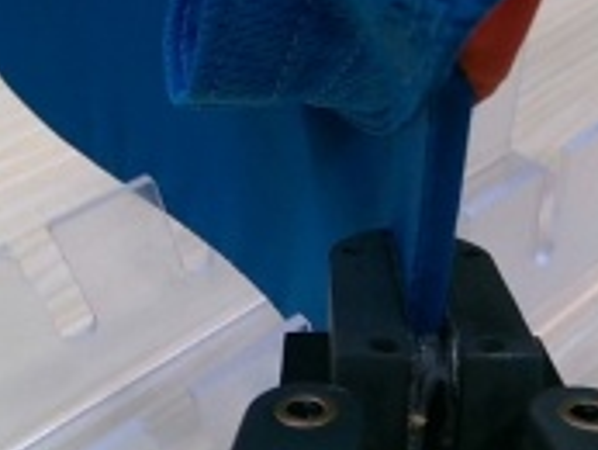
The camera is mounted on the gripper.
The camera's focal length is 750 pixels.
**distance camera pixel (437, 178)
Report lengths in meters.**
0.085 m

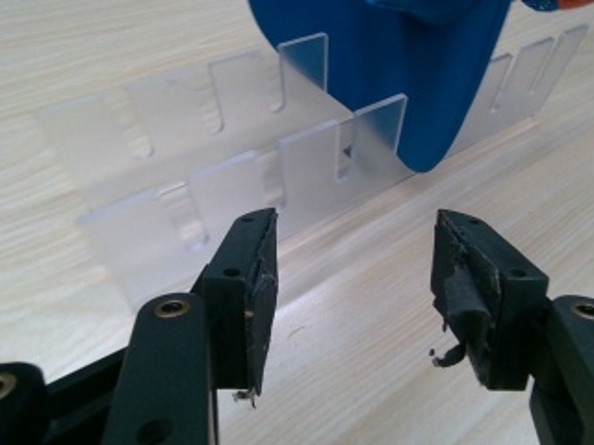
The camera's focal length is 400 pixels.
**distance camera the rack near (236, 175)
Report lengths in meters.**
0.157 m

